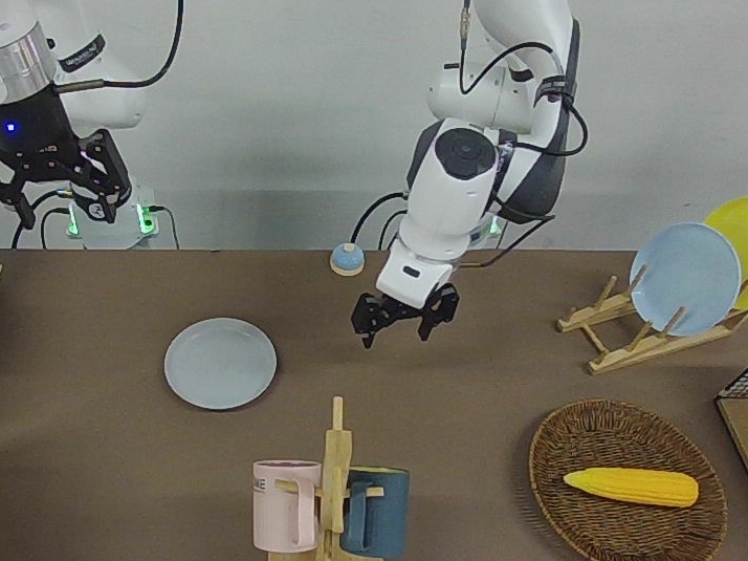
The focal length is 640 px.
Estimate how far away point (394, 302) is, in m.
0.89
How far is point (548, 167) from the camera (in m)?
0.76
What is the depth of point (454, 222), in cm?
73.9
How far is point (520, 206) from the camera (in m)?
0.78
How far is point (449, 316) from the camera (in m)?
0.95
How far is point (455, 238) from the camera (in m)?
0.77
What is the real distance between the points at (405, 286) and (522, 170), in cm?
19.3
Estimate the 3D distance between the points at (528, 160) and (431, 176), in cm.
14.0
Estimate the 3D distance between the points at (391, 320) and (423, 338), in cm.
9.5
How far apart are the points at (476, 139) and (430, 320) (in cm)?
29.8
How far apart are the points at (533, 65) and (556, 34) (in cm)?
4.8
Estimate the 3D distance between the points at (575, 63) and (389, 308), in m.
0.38
